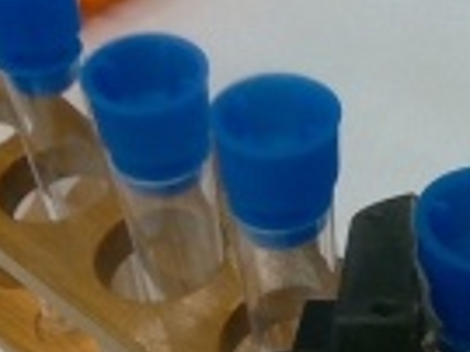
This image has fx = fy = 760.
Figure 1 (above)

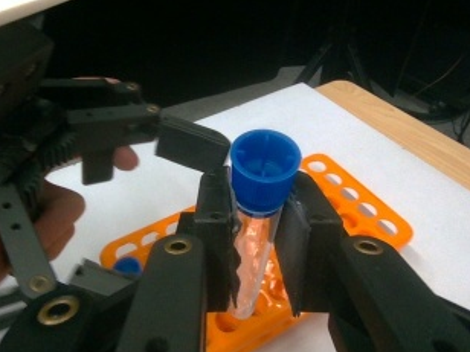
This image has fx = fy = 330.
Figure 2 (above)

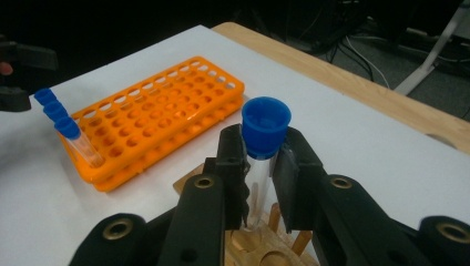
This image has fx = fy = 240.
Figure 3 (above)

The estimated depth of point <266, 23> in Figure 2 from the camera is 1295 millimeters.
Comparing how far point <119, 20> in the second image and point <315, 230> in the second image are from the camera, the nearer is point <315, 230> in the second image.
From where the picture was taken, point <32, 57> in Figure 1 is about 132 millimeters away.
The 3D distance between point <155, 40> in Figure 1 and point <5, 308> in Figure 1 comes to 154 millimeters.
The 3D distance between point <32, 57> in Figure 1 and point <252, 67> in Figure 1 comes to 191 millimeters.
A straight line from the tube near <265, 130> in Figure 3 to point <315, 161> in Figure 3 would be 19 millimeters long.
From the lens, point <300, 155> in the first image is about 76 millimeters away.
